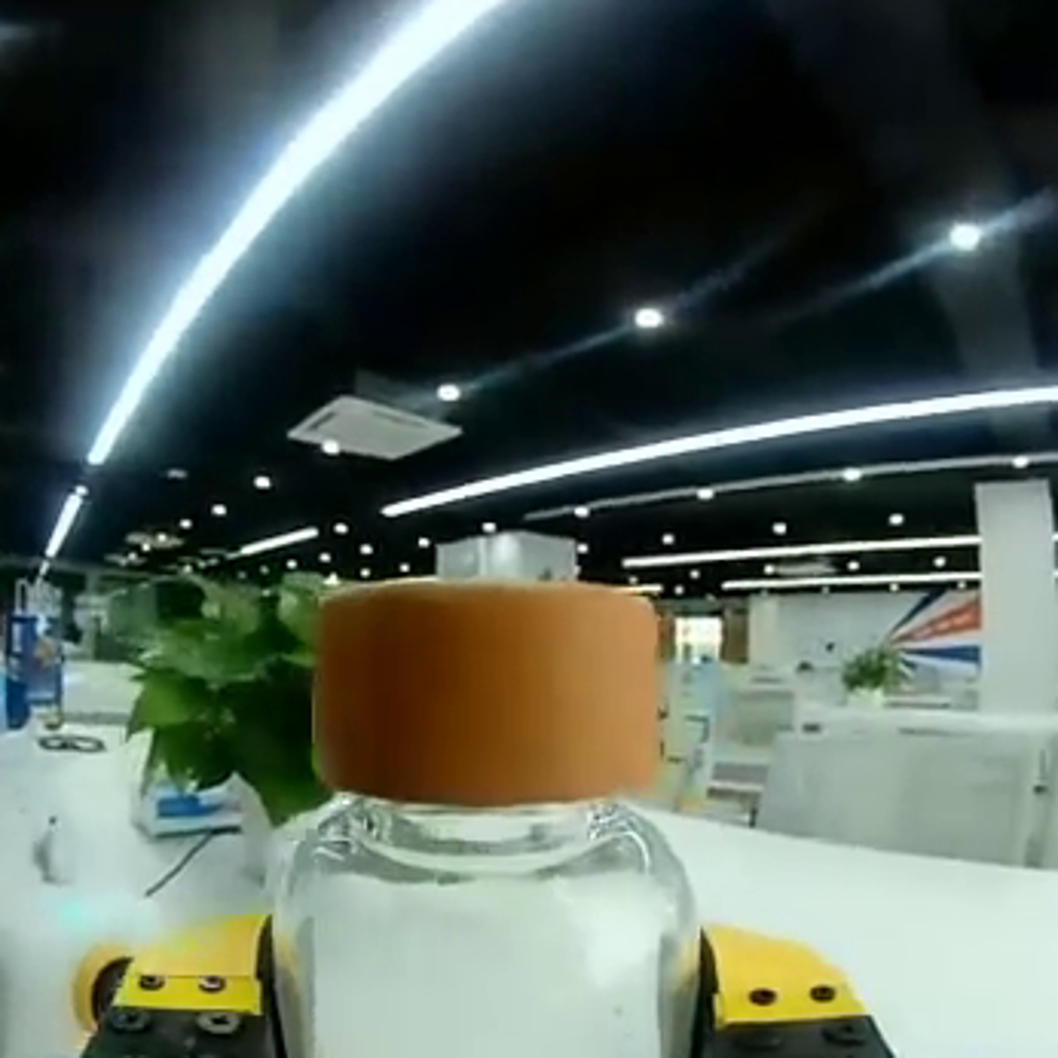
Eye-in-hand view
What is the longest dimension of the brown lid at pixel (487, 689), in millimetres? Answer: Around 47 millimetres, longest side.
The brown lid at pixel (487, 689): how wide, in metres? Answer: Around 0.027 metres, I'd say.
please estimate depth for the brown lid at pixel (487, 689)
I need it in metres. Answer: It's roughly 0.074 metres from the lens.
